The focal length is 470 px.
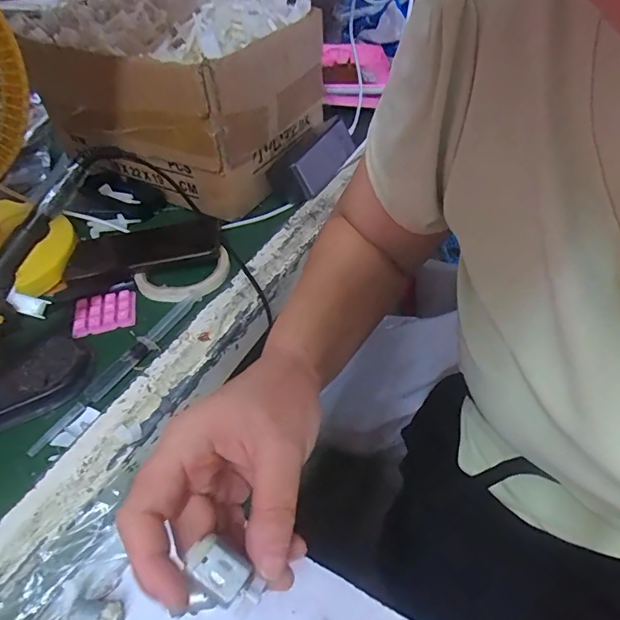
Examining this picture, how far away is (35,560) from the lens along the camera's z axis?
0.315 meters

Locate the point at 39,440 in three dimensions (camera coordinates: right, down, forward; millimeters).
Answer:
(-213, 103, 382)

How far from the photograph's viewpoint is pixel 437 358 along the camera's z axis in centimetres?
74.7

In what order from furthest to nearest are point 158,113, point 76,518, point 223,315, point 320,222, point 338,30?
point 338,30
point 320,222
point 158,113
point 223,315
point 76,518

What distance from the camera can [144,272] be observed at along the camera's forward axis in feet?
1.671

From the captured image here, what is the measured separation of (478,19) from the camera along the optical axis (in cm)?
21.0

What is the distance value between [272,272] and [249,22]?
295 mm

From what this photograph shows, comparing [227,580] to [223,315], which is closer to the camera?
[227,580]

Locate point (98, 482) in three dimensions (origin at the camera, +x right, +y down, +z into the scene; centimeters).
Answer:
(-15.2, 12.4, 34.9)

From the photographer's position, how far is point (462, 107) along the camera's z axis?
0.780 feet

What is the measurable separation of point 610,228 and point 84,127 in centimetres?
61.3

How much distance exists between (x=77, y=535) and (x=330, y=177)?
0.475 metres

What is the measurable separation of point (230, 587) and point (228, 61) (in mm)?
455

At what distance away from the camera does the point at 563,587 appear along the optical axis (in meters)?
0.363

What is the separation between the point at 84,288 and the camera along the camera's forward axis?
49.7 cm

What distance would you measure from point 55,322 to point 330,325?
319 mm

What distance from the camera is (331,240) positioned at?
1.344 feet

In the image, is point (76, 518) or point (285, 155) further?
point (285, 155)

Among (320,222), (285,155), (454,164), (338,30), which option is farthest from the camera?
(338,30)

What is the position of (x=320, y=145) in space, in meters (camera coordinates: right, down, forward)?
(0.013, -0.208, 0.596)

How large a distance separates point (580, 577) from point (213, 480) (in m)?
0.307

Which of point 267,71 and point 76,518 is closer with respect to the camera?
point 76,518

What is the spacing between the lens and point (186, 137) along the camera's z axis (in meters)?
0.521
